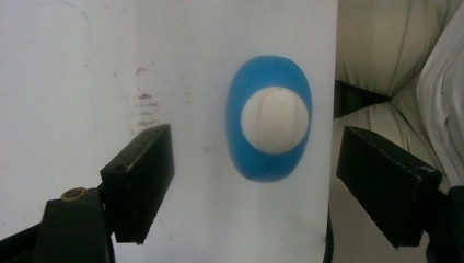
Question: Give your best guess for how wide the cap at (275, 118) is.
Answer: approx. 0.032 meters

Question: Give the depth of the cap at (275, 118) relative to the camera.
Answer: approx. 0.114 meters

